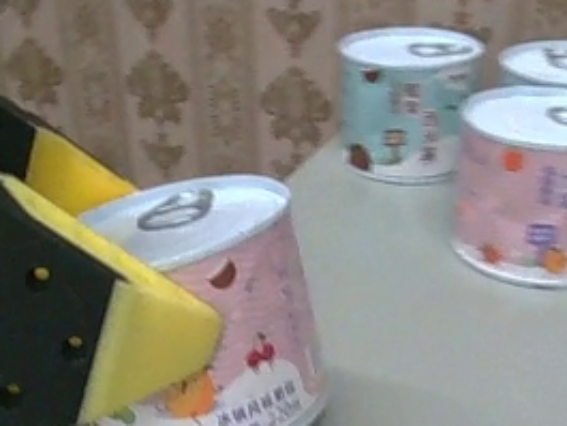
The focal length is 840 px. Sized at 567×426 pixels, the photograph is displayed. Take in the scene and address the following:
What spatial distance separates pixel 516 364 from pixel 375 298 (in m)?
0.067

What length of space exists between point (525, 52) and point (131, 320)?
1.005 feet

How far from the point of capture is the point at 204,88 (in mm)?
770

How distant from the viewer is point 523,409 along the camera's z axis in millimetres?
264

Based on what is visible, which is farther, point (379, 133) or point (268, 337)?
point (379, 133)

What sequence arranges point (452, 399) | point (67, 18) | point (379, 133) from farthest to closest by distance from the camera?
point (67, 18)
point (379, 133)
point (452, 399)

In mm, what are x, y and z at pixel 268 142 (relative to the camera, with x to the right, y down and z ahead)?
(-12, -62, 762)

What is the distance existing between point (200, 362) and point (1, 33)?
0.717 m

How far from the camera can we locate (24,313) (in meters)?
0.186

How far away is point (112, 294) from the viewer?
0.189 meters

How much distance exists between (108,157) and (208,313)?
66.4cm

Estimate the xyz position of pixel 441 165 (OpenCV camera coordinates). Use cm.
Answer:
(8.2, -2.4, 43.1)

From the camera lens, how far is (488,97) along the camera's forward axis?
364 mm

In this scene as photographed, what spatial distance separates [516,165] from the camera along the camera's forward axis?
31.9 cm

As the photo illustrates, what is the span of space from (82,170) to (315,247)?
13.4 cm

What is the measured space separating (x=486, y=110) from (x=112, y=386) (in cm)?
21.6

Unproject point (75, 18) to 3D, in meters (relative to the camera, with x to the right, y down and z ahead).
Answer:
(-0.191, -0.179, 0.803)

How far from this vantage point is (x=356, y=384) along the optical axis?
0.280m

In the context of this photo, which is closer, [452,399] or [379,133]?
[452,399]

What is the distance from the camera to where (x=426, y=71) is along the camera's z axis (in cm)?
40.9

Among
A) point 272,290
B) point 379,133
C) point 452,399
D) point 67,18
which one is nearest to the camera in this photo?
point 272,290

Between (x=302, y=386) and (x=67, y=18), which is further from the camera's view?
(x=67, y=18)

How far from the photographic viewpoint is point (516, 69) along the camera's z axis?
0.400 metres
